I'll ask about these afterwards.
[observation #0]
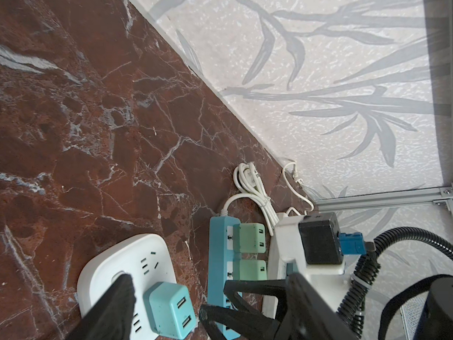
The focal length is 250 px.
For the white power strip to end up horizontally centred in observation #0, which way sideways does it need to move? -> right
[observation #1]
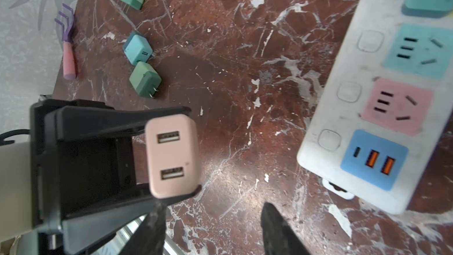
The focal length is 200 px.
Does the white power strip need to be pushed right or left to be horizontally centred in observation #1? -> left
